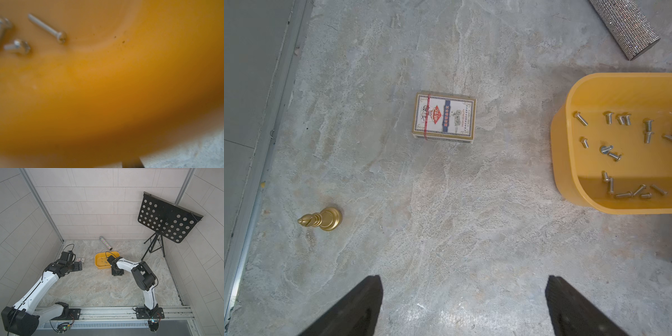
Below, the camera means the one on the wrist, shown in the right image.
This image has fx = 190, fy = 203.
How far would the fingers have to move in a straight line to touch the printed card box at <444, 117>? 213mm
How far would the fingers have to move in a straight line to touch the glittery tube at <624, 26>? 407mm
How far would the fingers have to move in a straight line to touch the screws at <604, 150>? 291mm
